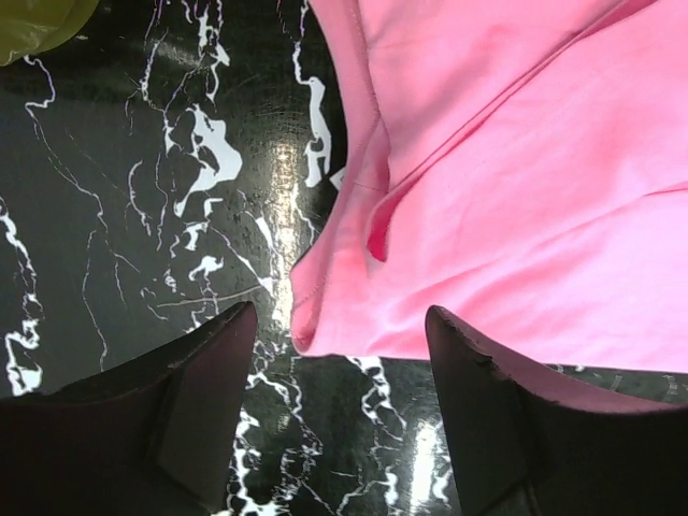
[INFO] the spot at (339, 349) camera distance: 235 millimeters
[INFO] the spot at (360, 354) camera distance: 239 millimeters
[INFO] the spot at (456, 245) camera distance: 218 millimeters
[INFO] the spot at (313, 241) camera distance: 227 millimeters
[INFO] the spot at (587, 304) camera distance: 227 millimeters
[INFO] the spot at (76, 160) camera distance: 219 millimeters
